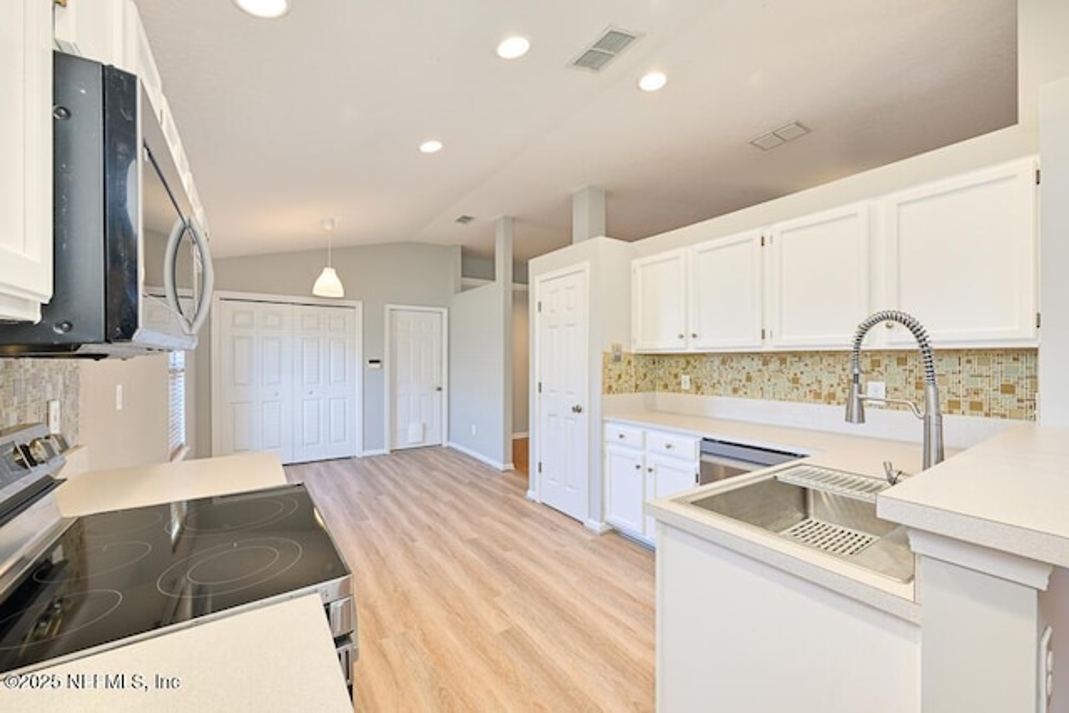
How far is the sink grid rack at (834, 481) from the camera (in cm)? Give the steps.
Opposite edges: (781, 472), (882, 491)
Actual size ≈ 34.9 cm
Size in the image = √((882 - 781)² + (491 - 472)²) = 103 px
Focal length ≈ 450 px
Depth = focal length · actual size / size in the image = 450 · 34.9 / 103 = 152.5 cm
